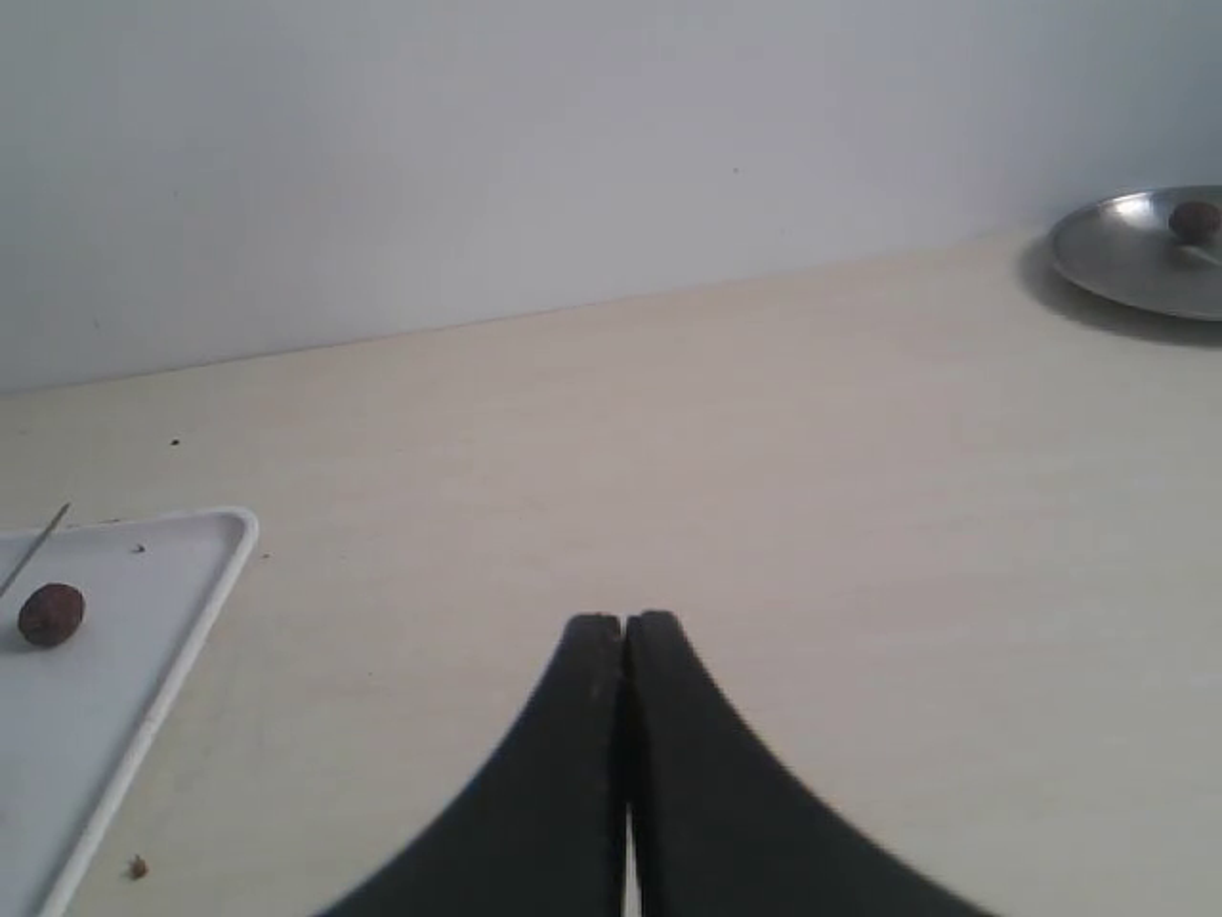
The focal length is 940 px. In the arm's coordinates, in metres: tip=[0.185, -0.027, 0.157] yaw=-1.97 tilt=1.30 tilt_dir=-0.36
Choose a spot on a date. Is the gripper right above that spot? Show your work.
Date: at (52, 612)
Where the gripper would land: below the picture
Offset right in the picture ≈ -0.274 m
Offset up in the picture ≈ 0.217 m
Picture right, in the arm's axes = (cos(yaw), sin(yaw)) = (cos(-1.97), sin(-1.97)) = (-0.389, -0.921)
Picture up, in the arm's axes = (-sin(yaw), cos(yaw)) = (0.921, -0.389)
Move = offset right × picture right + offset up × picture up = -0.274 × (-0.389, -0.921) + 0.217 × (0.921, -0.389) = (0.306, 0.168) m
New position = tip + move = (0.185, -0.027) + (0.306, 0.168) = (0.491, 0.141) m
Distance to move = √(0.306² + 0.168²) = 0.349 m
Lined up (within 0.02 m)? 0.349 ≥ 0.02, so no
